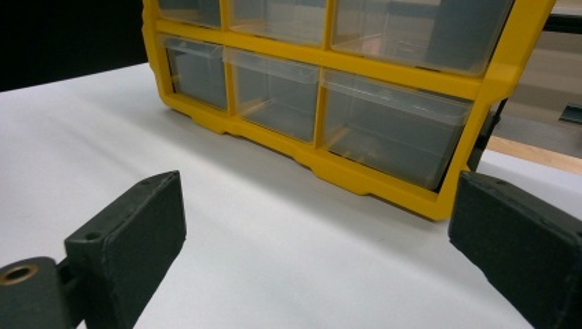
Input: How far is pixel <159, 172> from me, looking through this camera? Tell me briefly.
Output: Estimated at 30 centimetres.
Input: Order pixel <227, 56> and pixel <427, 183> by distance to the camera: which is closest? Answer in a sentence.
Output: Pixel <427, 183> is nearer.
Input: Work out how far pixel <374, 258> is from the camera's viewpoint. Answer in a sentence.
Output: Its depth is about 22 centimetres.
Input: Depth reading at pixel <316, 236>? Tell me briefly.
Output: Estimated at 23 centimetres.
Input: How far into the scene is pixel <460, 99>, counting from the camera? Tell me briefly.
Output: Depth: 20 centimetres.
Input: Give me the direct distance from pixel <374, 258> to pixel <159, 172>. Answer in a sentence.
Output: It's about 22 centimetres.
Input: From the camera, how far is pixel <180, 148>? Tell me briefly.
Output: Somewhere near 34 centimetres.
